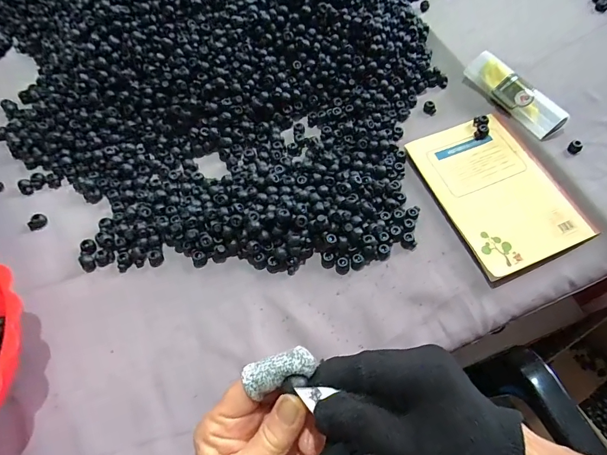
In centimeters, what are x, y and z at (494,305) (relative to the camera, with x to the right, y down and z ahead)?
(20.4, 8.4, 39.2)

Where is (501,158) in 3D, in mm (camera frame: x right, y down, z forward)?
(254, -89, 468)

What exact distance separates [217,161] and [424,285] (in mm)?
313

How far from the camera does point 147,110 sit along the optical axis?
0.550 meters

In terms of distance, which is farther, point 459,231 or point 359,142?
point 359,142

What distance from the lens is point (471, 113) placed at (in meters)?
0.516

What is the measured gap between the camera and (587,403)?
0.769 m

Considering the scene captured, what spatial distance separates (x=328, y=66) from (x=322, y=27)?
57mm

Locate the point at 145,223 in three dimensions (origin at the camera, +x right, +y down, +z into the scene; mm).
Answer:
(-182, -4, 469)

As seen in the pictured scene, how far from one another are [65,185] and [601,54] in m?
0.800

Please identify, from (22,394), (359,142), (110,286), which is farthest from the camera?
(359,142)

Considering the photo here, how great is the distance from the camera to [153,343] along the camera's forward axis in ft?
1.342

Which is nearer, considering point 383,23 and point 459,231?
point 459,231

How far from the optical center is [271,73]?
54.1cm

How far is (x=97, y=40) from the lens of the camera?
21.87 inches

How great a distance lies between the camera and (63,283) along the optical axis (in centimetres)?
46.1

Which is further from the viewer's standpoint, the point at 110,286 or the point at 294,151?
the point at 294,151

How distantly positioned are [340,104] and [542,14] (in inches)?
15.51

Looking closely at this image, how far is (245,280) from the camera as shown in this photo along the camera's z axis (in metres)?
0.437

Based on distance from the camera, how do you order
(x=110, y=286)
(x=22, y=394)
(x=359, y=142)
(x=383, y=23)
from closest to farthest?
(x=22, y=394)
(x=110, y=286)
(x=359, y=142)
(x=383, y=23)

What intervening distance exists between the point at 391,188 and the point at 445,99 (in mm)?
192

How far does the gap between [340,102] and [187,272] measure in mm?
305

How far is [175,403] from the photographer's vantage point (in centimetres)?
37.8
